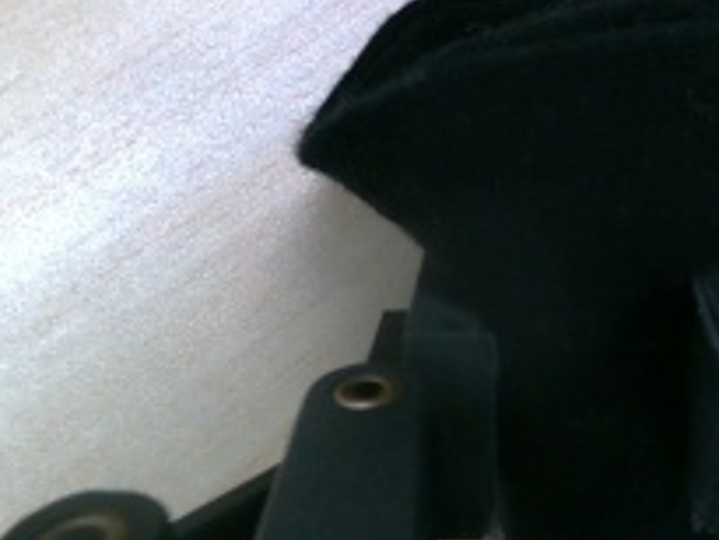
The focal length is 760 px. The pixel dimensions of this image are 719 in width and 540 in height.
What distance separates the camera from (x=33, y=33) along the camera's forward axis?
112 mm

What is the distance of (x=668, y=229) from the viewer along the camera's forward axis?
0.250 feet

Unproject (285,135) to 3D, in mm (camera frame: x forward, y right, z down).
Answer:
(115, -10, -20)

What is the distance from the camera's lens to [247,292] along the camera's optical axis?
0.376ft

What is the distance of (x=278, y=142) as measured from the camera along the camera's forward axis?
0.12 m

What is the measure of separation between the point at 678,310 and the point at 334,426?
0.04 meters

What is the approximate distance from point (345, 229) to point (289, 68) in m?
0.03

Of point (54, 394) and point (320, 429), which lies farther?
point (54, 394)

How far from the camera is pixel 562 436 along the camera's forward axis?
8.4cm

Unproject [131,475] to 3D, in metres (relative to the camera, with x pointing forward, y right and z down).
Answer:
(0.113, -0.030, 0.028)

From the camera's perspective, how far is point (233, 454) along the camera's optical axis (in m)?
0.11

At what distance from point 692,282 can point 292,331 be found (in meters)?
0.06

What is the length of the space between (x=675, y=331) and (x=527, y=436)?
0.02 metres

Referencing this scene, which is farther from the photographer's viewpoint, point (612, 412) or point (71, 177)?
point (71, 177)

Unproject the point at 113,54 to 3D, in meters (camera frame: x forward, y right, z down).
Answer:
(0.113, -0.034, -0.031)

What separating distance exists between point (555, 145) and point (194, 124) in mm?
60

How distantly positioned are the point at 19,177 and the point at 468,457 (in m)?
0.07

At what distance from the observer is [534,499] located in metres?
0.09

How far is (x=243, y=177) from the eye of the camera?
0.12m

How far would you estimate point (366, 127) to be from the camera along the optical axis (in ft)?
0.24

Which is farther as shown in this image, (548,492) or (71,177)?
(71,177)
